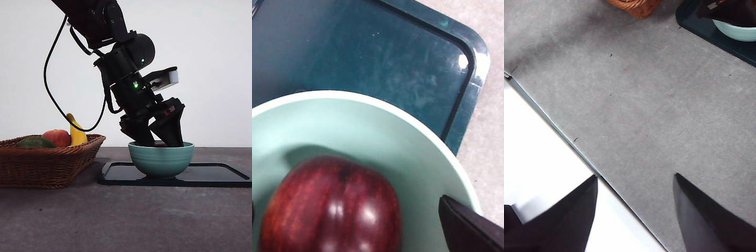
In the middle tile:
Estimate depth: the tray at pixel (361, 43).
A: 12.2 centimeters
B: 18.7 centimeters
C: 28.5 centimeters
B
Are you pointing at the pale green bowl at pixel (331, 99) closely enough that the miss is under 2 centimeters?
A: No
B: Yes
A
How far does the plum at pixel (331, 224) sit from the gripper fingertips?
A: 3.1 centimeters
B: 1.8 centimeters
B
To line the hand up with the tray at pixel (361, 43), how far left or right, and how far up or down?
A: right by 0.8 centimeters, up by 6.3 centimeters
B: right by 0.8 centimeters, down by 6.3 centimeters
A
